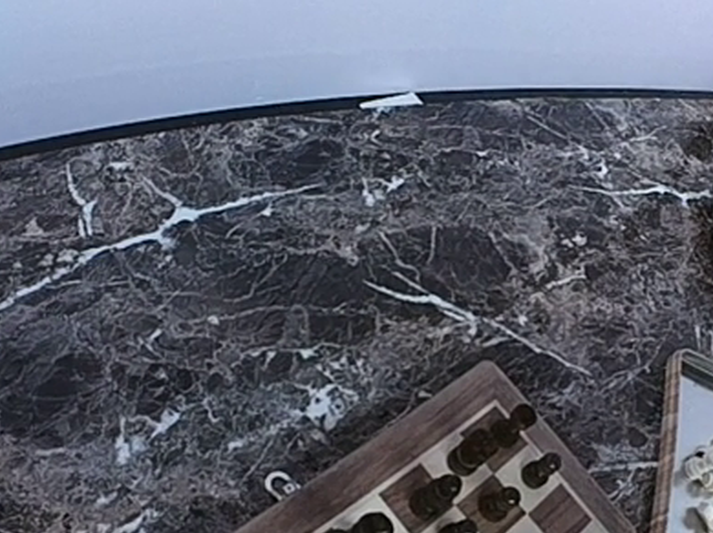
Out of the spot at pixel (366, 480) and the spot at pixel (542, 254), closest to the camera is the spot at pixel (366, 480).
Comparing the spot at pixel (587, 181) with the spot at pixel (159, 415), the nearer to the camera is the spot at pixel (159, 415).
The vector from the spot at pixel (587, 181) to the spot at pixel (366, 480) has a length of 362 mm.
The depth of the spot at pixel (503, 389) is 364 mm.
